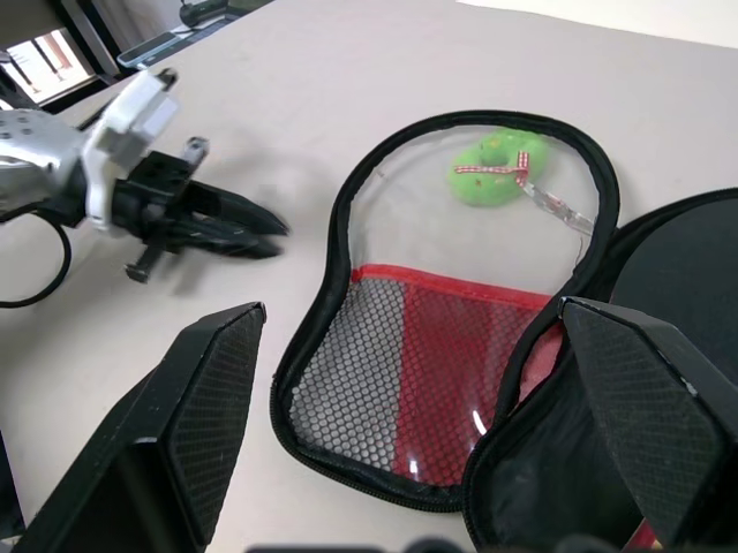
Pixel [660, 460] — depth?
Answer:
I'd estimate 71 mm.
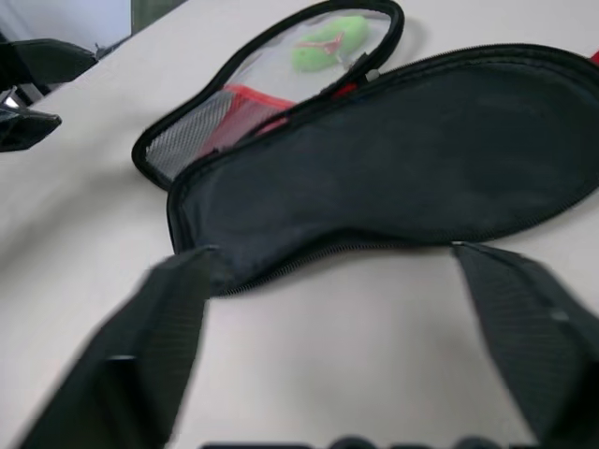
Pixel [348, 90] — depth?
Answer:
I'd estimate 277 mm.
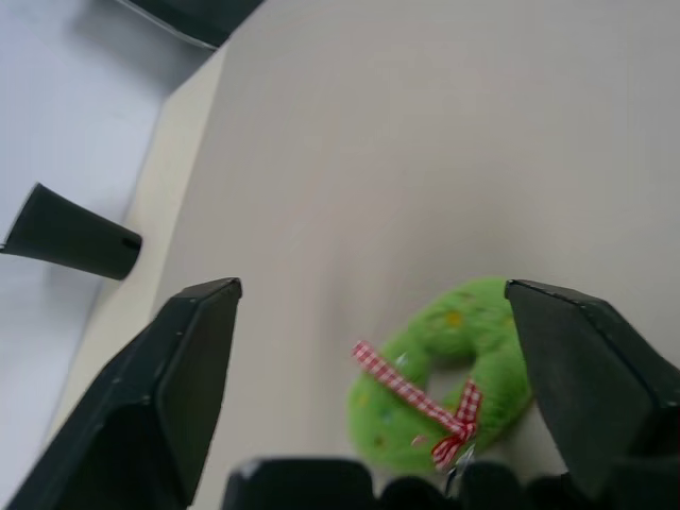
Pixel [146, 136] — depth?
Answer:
I'd estimate 609 mm.
